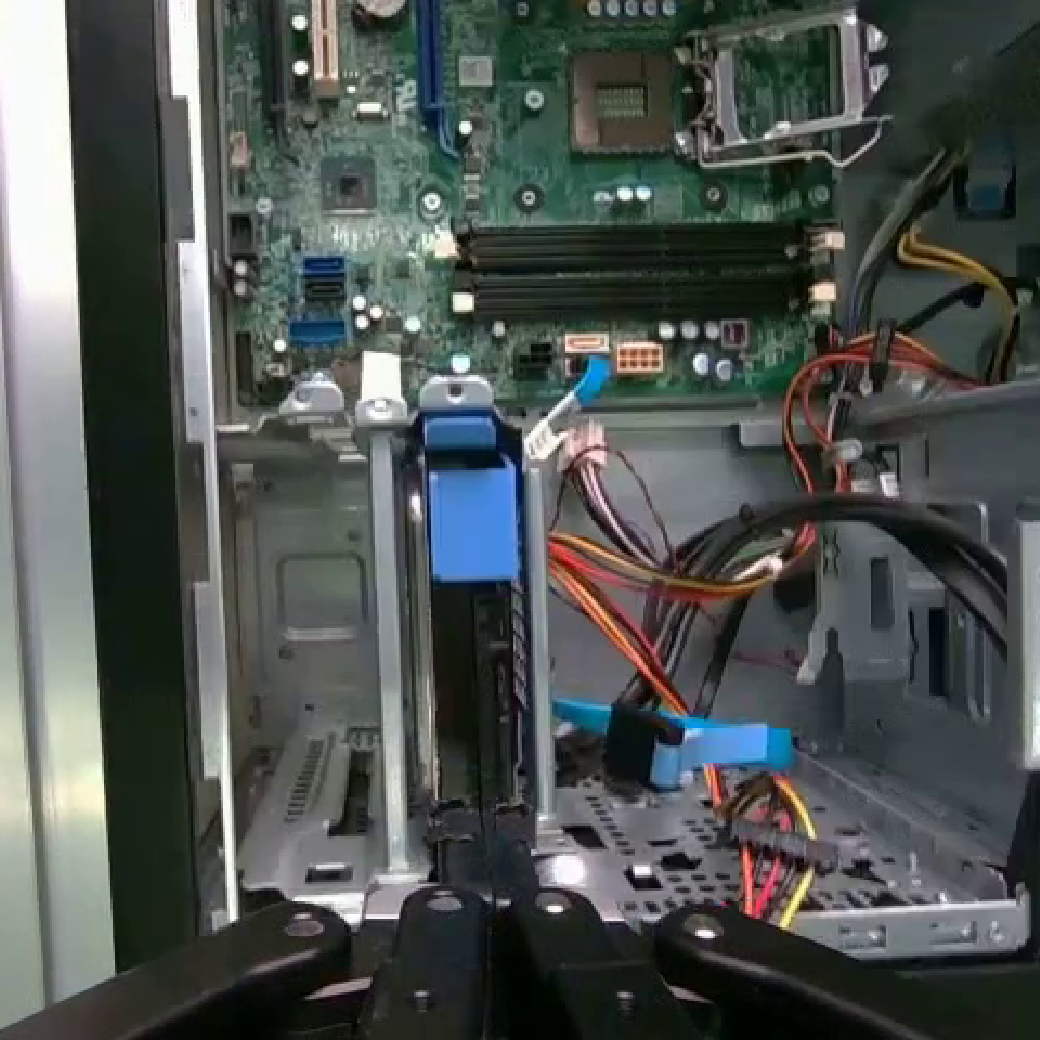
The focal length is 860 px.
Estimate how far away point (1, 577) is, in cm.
36.0
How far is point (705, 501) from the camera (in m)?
0.36
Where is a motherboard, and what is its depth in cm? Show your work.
Pixel: (473, 185)
Endpoints: (228, 202), (835, 202)
Size in pixels = 835 − 228 = 607 px
Real size ≈ 24.8 cm
Depth = focal length × real size ÷ size in pixels = 860 × 24.8 ÷ 607 = 35.1 cm
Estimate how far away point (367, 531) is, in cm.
36.2
